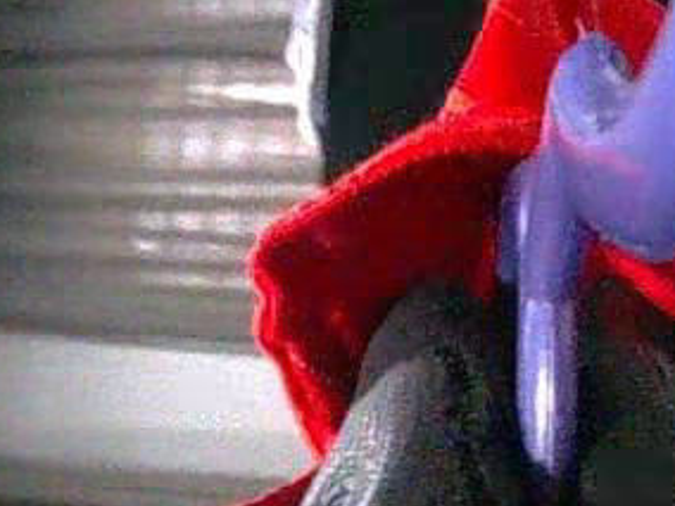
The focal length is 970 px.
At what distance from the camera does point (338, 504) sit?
0.204 ft

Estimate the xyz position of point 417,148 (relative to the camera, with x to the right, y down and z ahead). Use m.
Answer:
(0.007, -0.009, 0.082)

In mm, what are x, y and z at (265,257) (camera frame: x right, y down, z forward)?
(-7, 0, 89)

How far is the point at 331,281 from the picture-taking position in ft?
0.295

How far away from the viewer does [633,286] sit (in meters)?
0.080

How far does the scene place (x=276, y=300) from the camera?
9.1 centimetres

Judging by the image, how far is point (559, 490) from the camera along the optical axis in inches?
2.55

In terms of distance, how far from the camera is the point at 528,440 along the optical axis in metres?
0.066

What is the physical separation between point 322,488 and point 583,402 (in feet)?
0.063

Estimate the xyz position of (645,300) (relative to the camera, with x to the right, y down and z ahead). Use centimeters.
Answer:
(2.6, 0.4, 7.9)

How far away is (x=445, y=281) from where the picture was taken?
8.0 cm

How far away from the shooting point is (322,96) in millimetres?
897

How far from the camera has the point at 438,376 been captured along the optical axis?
0.068m
